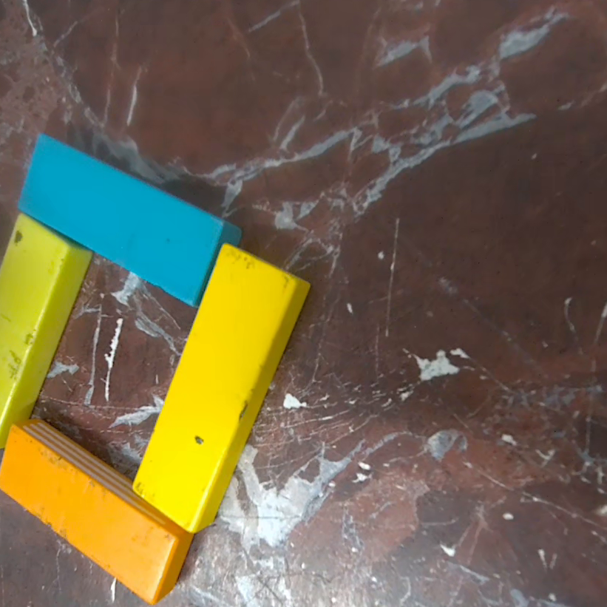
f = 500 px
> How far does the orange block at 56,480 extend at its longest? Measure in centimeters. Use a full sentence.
The real-world length of the orange block at 56,480 comes to approximately 8.9 centimeters.
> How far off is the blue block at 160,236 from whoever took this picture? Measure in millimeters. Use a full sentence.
From where the picture was taken, the blue block at 160,236 is about 176 millimeters away.
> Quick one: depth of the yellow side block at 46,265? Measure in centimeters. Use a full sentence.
In this image, the depth of the yellow side block at 46,265 is roughly 19.6 centimeters.
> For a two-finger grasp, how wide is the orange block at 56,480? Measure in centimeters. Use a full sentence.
The physical width of the orange block at 56,480 comes out to 3.2 centimeters.
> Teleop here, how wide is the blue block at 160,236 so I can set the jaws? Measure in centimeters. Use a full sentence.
In reality, the blue block at 160,236 is 2.9 centimeters wide.
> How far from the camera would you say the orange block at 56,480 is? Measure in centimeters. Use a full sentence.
From the lens, the orange block at 56,480 is about 19.8 centimeters away.
